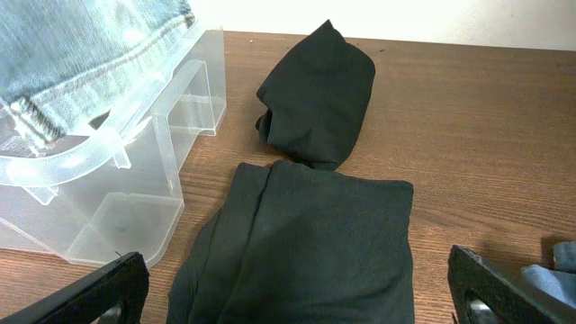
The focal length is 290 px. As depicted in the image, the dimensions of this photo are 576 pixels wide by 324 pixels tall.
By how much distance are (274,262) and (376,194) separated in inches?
4.14

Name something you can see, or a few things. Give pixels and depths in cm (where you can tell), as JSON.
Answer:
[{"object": "denim", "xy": [81, 45]}, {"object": "folded black garment", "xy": [306, 243], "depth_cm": 22.8}]

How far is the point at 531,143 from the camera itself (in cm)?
34.6

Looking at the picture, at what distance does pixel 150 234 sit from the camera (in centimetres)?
24.5

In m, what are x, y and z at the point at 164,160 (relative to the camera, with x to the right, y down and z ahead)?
(-0.094, 0.000, 0.226)

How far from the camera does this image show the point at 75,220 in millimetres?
186

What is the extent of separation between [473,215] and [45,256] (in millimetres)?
379

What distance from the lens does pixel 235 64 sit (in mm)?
478

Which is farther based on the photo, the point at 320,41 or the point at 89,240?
the point at 320,41

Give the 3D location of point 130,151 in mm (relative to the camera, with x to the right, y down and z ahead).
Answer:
(-99, -6, 186)

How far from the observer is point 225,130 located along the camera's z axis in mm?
358

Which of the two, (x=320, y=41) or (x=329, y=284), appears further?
(x=320, y=41)

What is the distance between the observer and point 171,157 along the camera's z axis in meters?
0.229

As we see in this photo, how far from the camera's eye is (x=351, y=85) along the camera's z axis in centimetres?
35.1

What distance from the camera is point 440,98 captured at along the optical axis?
0.412m

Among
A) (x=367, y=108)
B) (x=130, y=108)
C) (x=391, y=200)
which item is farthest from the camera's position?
(x=367, y=108)

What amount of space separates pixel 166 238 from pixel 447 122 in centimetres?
35.3

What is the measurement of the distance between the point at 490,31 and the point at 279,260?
576 millimetres
